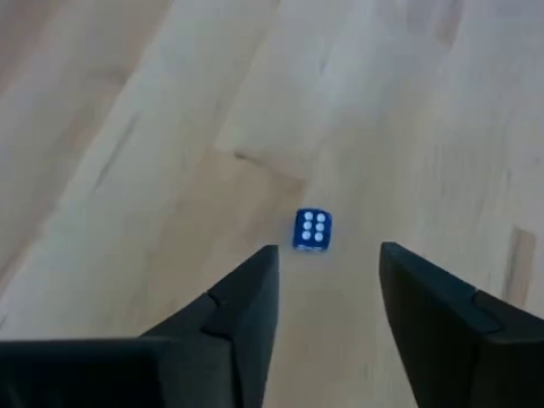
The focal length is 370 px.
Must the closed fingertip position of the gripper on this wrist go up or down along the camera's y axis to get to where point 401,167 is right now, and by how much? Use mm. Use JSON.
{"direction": "up", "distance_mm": 34}

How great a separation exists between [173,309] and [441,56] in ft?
0.54

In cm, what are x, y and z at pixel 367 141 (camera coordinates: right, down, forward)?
(4.2, -2.7, 15.9)

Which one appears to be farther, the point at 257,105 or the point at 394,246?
the point at 257,105

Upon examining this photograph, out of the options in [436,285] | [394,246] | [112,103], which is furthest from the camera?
[112,103]

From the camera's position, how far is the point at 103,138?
6.23 inches

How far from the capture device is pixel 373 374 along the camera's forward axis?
0.13 meters

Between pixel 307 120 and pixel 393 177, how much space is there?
0.146 ft

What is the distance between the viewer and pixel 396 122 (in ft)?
0.53

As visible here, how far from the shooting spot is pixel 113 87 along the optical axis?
16.5 cm

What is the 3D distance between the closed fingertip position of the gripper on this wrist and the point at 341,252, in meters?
0.04

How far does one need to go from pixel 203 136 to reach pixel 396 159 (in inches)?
3.26

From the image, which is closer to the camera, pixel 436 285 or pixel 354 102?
pixel 436 285

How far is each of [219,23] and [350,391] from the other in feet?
0.55

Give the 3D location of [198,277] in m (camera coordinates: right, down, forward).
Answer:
(-0.027, 0.028, 0.142)

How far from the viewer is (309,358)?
0.439 feet

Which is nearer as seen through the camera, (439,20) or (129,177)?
(129,177)

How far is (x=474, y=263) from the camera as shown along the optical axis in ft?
0.47

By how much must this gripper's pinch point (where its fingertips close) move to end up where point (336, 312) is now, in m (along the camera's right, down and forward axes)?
(0.005, 0.023, 0.030)

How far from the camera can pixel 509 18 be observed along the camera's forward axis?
7.04 inches

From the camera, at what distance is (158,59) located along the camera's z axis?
0.17 m

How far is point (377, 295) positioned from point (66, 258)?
11.9 centimetres

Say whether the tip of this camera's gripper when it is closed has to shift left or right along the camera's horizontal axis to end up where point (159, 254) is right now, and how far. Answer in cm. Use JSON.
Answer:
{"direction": "left", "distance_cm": 6.2}

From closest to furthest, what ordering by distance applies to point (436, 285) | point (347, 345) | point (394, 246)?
point (436, 285) → point (394, 246) → point (347, 345)

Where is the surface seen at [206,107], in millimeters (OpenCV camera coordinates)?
(-28, -42, 163)

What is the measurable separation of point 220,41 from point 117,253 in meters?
0.10

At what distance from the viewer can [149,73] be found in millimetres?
167
